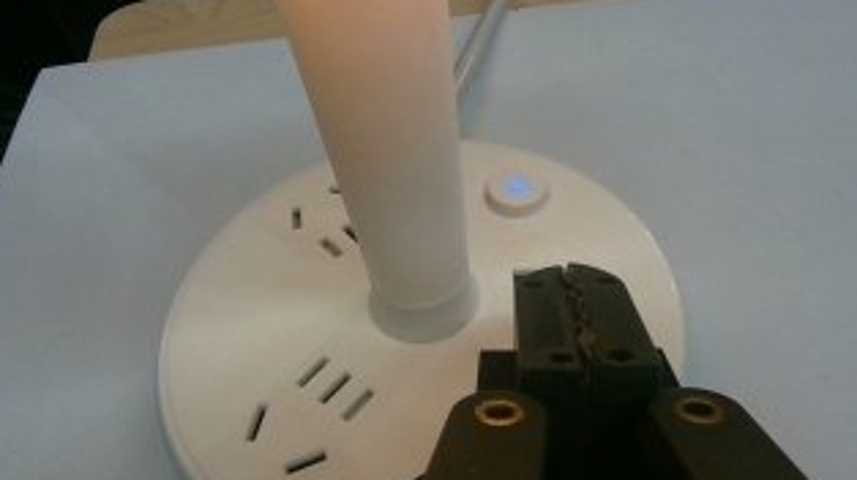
the small blue-lit button @ (x=517, y=189) real width: 15mm
the small blue-lit button @ (x=517, y=189) observed depth: 150mm
